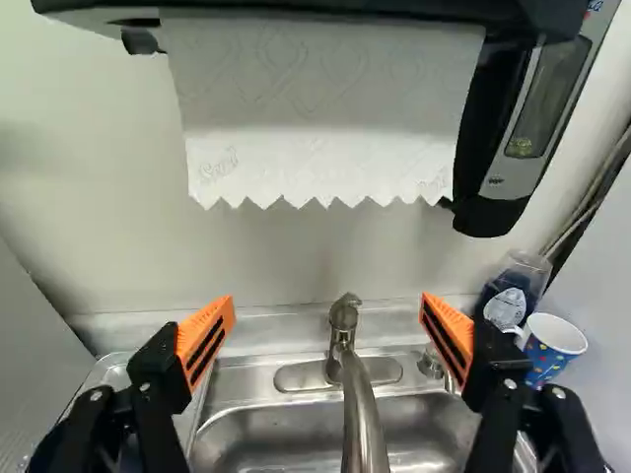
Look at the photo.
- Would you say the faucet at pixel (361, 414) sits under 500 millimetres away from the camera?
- yes
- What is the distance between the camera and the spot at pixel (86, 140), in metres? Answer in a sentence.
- From the lens, the spot at pixel (86, 140) is about 0.312 metres away.
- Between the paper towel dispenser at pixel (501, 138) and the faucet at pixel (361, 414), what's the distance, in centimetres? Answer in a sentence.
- A straight line from the paper towel dispenser at pixel (501, 138) to the faucet at pixel (361, 414) would be 34.3 centimetres long.
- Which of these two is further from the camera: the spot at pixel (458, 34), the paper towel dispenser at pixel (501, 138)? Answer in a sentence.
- Of the spot at pixel (458, 34) and the paper towel dispenser at pixel (501, 138), the camera is farther from the paper towel dispenser at pixel (501, 138).
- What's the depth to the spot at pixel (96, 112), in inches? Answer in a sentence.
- Seen from the camera, the spot at pixel (96, 112) lies at a depth of 11.7 inches.
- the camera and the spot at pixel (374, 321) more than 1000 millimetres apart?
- no
